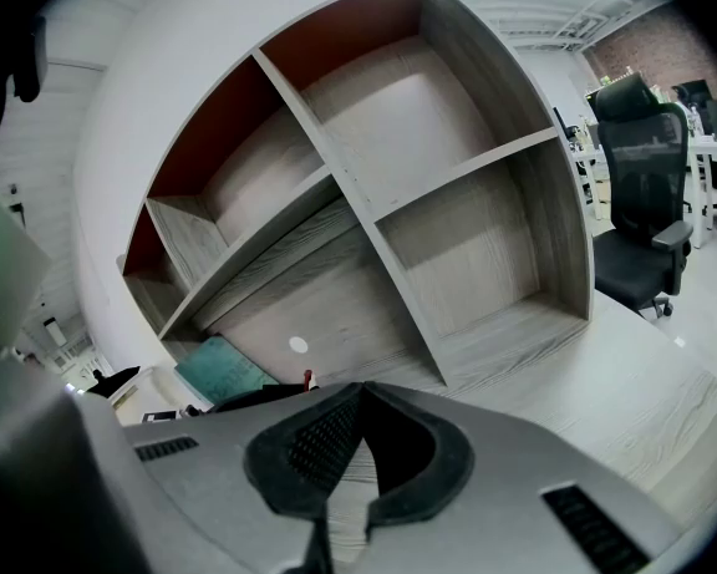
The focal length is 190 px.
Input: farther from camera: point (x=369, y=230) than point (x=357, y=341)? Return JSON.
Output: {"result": false}
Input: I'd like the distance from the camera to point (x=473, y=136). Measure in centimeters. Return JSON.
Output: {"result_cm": 22}
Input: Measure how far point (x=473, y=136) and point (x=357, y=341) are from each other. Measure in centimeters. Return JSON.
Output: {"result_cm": 44}
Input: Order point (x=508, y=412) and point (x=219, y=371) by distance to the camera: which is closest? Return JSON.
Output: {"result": "point (x=508, y=412)"}
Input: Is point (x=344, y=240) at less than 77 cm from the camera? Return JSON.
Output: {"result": true}
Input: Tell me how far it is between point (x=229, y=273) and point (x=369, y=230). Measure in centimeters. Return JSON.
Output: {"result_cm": 28}
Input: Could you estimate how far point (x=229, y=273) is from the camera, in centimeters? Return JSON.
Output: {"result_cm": 31}
